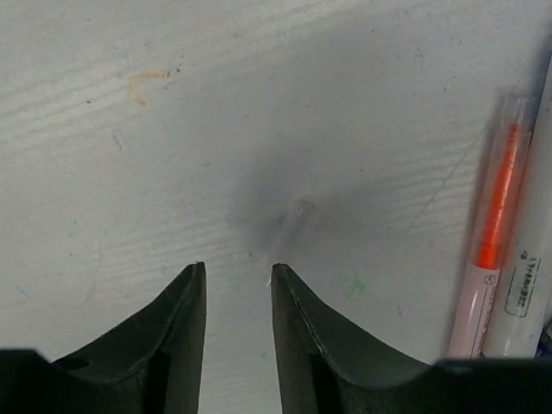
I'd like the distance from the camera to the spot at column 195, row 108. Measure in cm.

16 cm

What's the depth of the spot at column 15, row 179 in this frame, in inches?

7 in

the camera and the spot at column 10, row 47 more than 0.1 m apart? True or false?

true

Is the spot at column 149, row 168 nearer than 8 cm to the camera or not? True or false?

false

